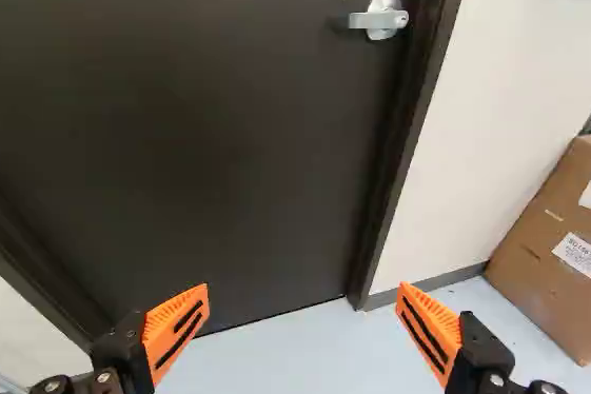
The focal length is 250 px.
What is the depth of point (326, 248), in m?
0.909
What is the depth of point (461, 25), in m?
0.503
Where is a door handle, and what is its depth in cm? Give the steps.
Location: (385, 17)
Opposite edges: (369, 6), (390, 36)
Size in pixels = sqrt((390 - 369)^2 + (36 - 6)^2) = 37 px
Real size: about 7.3 cm
Depth = focal length * real size / size in pixels = 250 * 7.3 / 37 = 49.3 cm
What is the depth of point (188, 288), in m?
0.826
